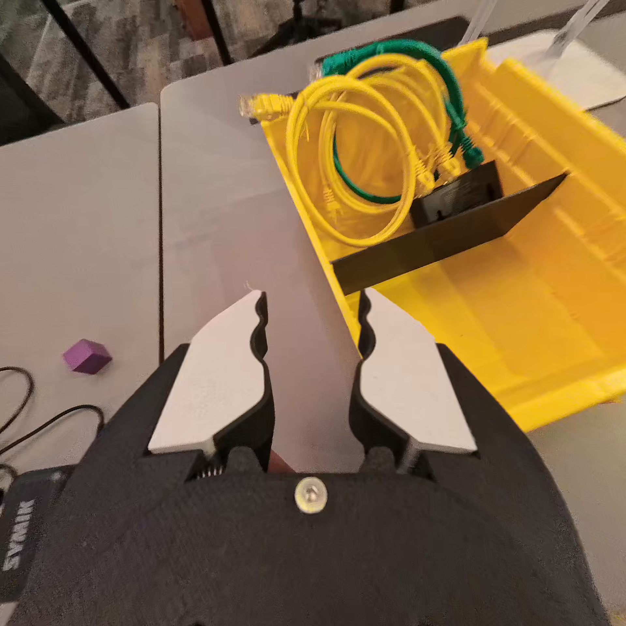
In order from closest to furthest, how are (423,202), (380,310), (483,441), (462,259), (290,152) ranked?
(483,441), (380,310), (290,152), (423,202), (462,259)

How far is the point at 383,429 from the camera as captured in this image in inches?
2.58

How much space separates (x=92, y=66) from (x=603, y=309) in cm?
187.3

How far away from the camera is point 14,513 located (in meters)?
0.19

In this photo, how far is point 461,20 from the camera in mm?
426

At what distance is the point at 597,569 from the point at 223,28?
120.72 inches

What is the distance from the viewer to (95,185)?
0.40 metres

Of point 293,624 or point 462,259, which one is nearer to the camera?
point 293,624

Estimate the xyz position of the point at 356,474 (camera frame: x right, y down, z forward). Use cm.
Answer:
(0.9, 3.2, 5.2)

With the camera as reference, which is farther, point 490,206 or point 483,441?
point 490,206

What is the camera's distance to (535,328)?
0.23 metres

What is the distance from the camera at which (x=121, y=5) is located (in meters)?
2.38

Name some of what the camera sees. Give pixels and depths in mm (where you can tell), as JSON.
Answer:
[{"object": "small purple block", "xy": [86, 355], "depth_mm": 266}, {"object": "green cord", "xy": [450, 95]}, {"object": "black divider", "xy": [440, 237], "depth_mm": 218}, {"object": "black switch", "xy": [457, 200], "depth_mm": 241}, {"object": "yellow bin", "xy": [508, 305], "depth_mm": 240}]

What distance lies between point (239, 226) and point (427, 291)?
233 millimetres

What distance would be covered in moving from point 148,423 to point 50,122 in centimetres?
98.2

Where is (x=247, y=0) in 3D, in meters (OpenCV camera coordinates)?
(-0.528, -2.512, 2.111)

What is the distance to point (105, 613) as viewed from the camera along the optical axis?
37mm

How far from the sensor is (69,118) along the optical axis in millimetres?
1767
